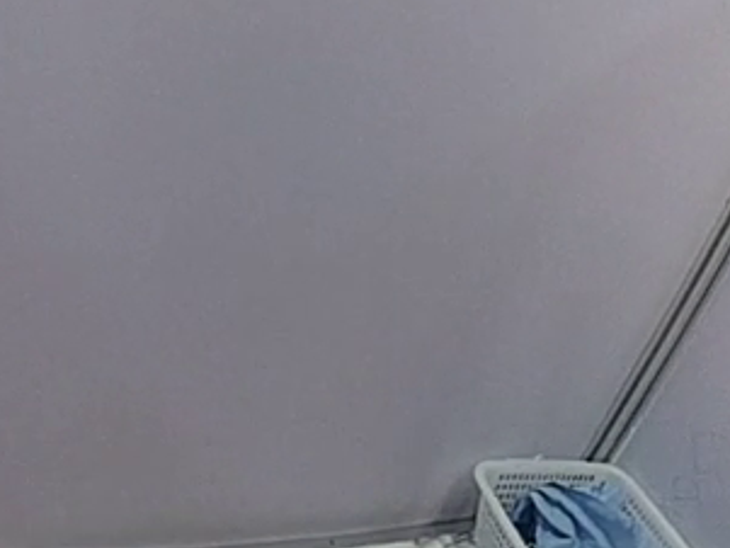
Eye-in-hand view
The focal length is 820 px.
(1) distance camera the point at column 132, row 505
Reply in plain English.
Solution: 30.5 in, roughly.
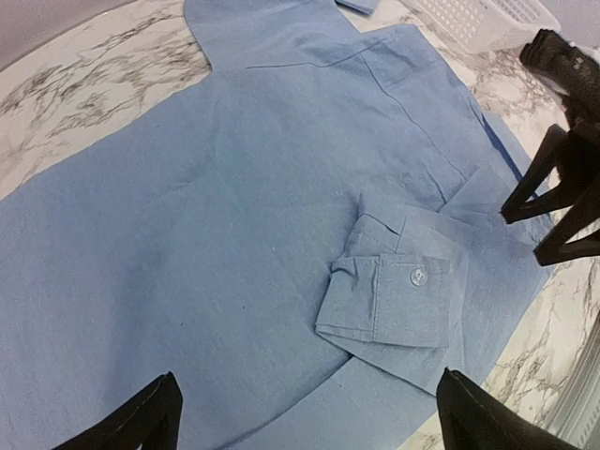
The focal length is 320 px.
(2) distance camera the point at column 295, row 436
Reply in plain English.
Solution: 7.7 in, roughly.
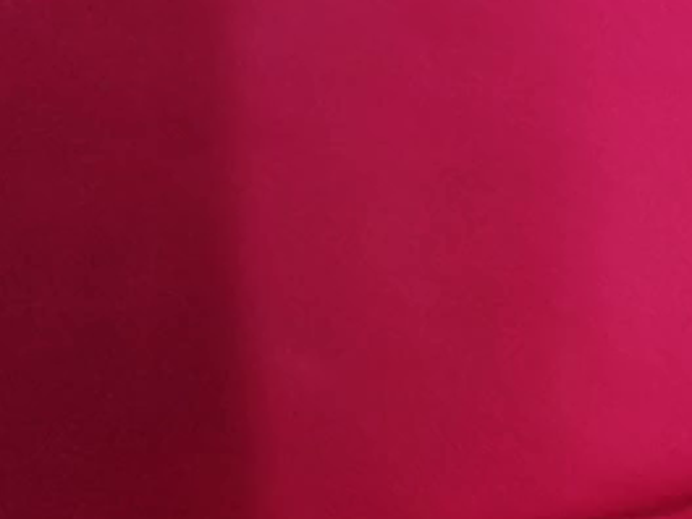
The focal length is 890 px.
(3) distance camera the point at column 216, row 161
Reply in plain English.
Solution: 3.5 in, roughly.
